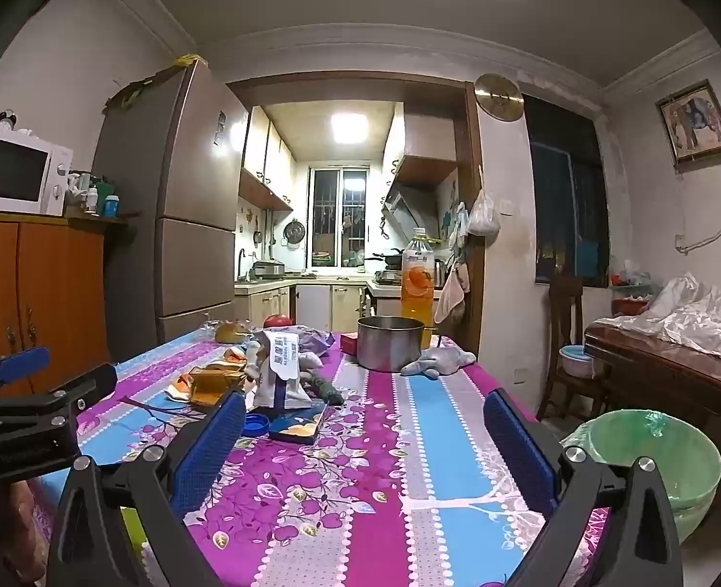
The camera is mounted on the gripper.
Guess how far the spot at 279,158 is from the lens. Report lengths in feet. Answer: Approx. 9 ft
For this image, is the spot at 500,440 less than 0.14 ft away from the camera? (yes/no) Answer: No
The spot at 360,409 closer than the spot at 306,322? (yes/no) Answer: Yes
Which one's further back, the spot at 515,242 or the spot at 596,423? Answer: The spot at 515,242
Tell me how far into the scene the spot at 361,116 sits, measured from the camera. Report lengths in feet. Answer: Approx. 8 ft
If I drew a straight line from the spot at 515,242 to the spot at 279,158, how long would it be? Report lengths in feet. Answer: Approx. 8 ft
